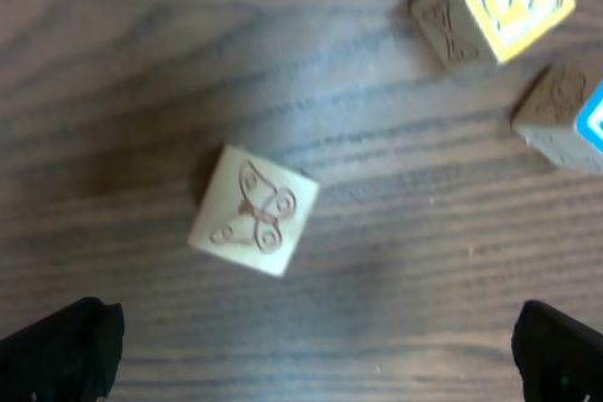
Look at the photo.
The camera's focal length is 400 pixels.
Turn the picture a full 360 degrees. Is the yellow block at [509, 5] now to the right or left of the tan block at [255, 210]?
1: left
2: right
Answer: 2: right
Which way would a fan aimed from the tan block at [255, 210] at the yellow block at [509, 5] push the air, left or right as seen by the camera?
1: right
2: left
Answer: 1: right
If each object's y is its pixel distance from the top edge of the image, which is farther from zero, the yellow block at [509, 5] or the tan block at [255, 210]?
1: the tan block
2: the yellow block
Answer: 1: the tan block
